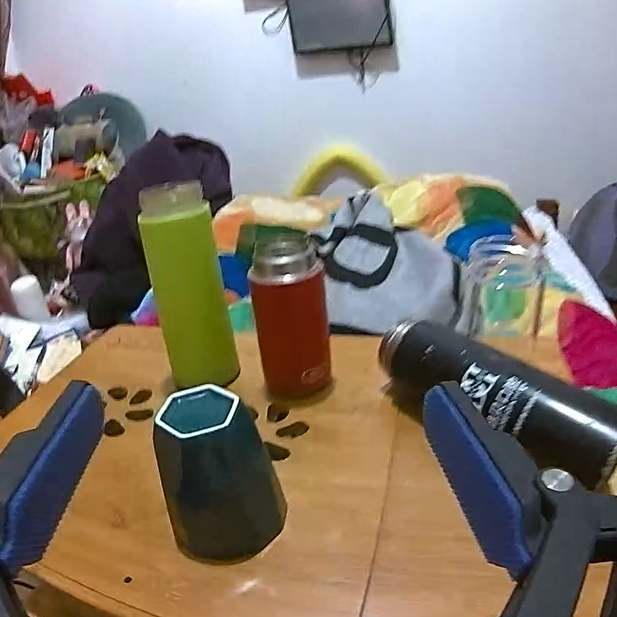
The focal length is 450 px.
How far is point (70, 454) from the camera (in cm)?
9.3
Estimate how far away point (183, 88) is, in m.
1.88
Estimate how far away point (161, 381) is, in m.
0.42
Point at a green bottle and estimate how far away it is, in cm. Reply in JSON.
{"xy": [175, 229], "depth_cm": 34.6}
